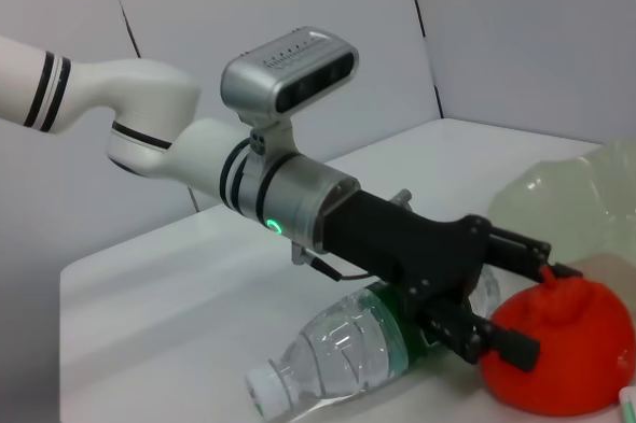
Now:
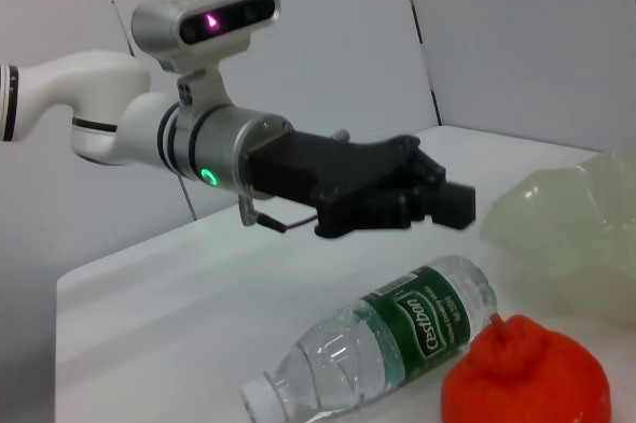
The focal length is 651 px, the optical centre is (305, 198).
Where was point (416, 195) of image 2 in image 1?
moved
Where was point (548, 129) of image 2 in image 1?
[550, 122]
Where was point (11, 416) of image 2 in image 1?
[15, 406]
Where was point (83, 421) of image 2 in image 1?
[89, 409]
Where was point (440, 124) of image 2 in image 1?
[442, 117]
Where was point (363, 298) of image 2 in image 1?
[368, 287]
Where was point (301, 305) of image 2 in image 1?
[304, 295]
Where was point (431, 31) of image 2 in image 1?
[434, 24]
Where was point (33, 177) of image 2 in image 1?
[37, 168]
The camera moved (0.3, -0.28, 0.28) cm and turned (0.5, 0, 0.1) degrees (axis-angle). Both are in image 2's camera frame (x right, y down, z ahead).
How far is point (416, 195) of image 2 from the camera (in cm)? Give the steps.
Same point in image 1: it moved, so can't triangulate
Estimated depth ~ 35.3 cm
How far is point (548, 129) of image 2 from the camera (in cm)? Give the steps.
Same point in image 1: (550, 122)
Lens distortion: small
With the camera's turn undone = (550, 122) rotated by (-0.5, 0, -0.1) degrees = (550, 127)
Parallax in x = 550 - 548 = 2 px, too small to triangulate
Estimated depth ~ 77.5 cm
